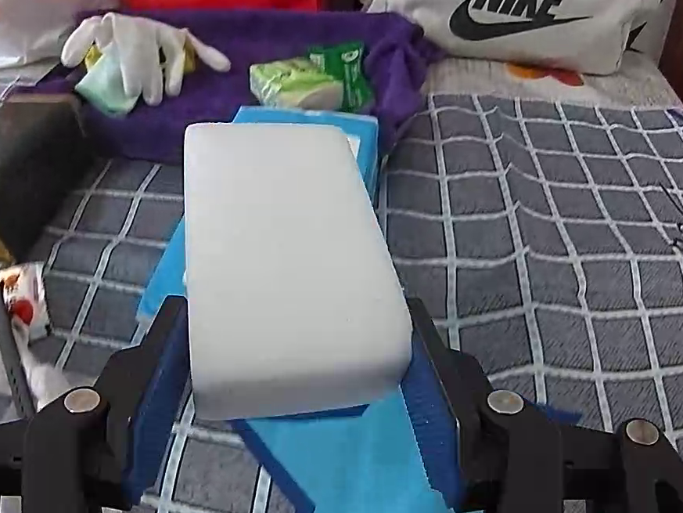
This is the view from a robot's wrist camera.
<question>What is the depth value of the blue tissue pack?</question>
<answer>about 279 mm</answer>
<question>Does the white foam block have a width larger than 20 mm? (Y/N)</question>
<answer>Y</answer>
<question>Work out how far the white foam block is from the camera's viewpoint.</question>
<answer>about 96 mm</answer>
